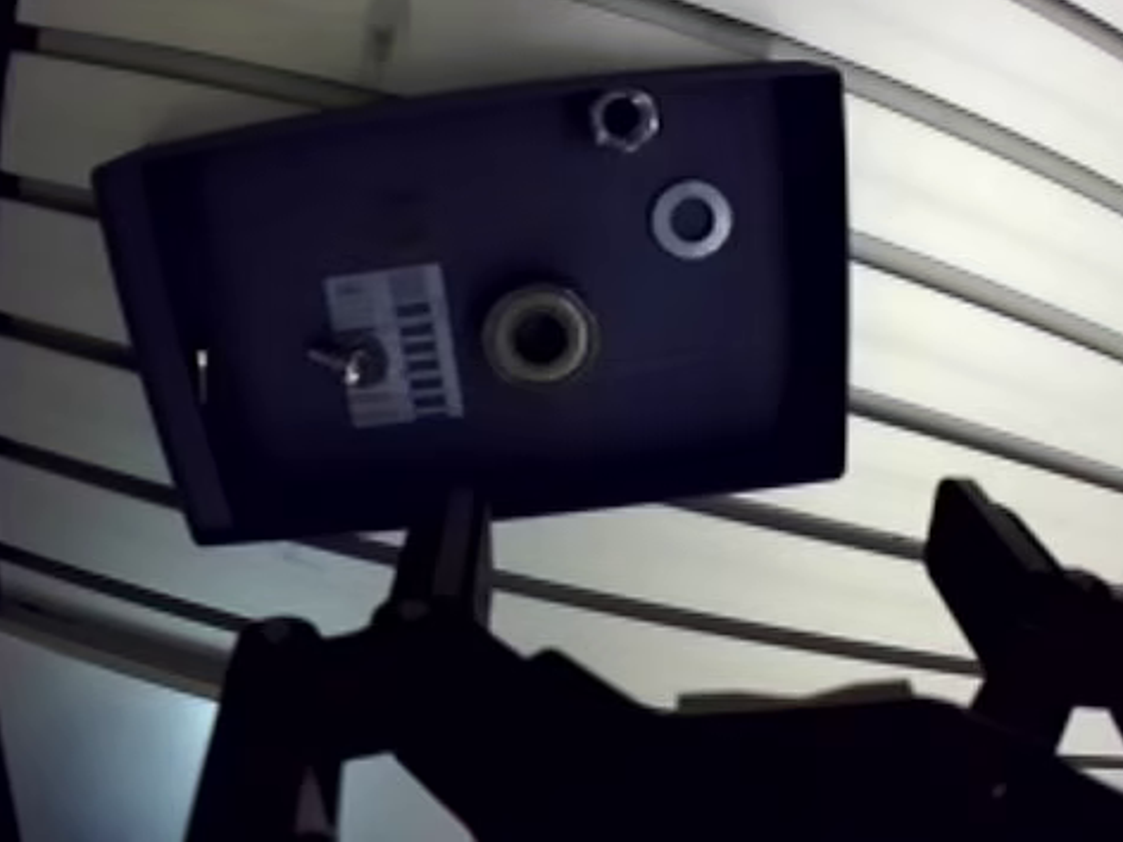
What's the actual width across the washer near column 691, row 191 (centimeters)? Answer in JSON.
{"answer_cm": 2.3}
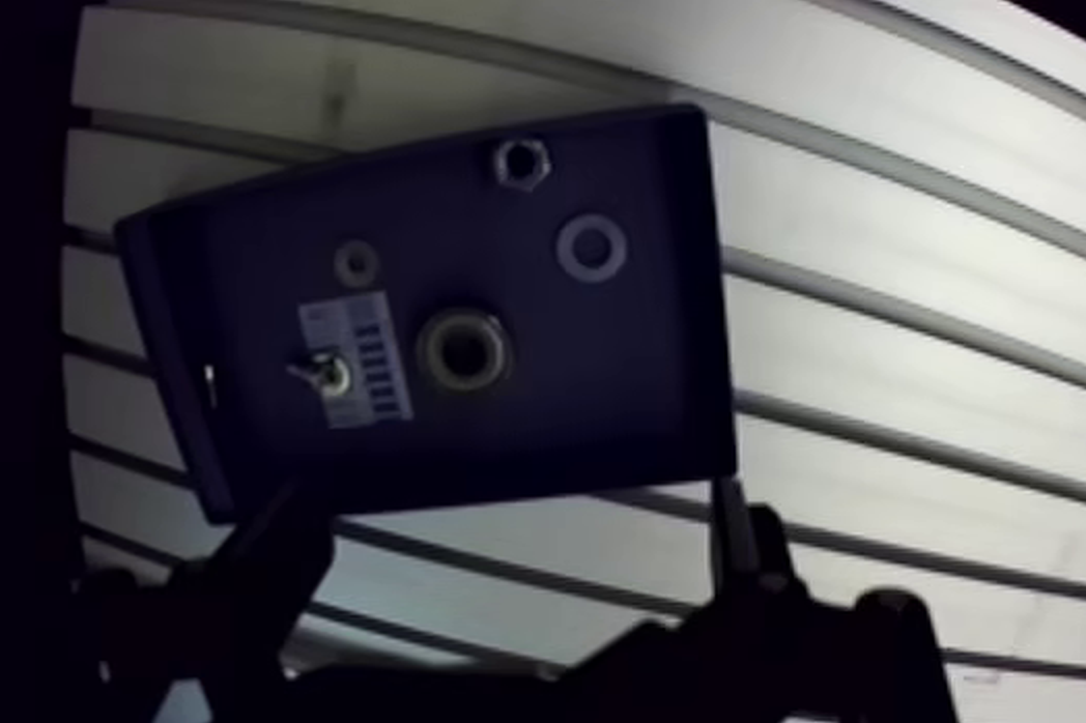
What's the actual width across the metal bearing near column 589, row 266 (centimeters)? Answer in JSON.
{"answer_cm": 2.3}
